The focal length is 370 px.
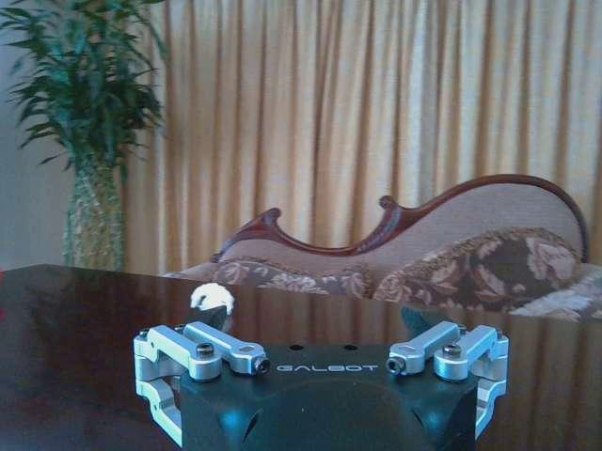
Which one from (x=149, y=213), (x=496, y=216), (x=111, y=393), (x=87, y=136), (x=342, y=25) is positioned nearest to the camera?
(x=111, y=393)

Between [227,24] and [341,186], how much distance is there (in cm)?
132.0

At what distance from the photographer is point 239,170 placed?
2481 millimetres

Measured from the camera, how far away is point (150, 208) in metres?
2.665

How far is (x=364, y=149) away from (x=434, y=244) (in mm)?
888

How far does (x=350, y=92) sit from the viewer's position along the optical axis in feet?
7.370

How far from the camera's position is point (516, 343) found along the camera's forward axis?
410 mm

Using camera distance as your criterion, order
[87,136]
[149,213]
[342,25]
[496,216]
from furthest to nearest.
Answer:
1. [149,213]
2. [342,25]
3. [87,136]
4. [496,216]

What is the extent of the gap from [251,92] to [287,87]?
0.244m

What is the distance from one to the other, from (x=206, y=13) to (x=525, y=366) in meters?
2.753

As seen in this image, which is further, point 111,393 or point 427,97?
point 427,97

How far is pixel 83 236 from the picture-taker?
2.037 meters

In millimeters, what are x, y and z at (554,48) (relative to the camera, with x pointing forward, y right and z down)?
(1949, 1377, -961)

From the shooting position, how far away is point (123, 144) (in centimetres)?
207.5

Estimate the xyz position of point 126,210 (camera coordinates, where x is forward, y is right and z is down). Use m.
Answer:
(2.719, -1.262, -0.126)

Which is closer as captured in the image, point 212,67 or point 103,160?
point 103,160

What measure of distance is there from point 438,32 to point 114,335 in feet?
7.623

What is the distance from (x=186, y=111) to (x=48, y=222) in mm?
1288

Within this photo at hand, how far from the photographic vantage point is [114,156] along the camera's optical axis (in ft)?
6.592

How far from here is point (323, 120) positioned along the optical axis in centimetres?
230.4

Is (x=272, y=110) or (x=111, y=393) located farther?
(x=272, y=110)

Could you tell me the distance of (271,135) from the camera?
240.7cm

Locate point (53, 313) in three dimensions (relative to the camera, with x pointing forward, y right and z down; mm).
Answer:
(487, -325, 114)
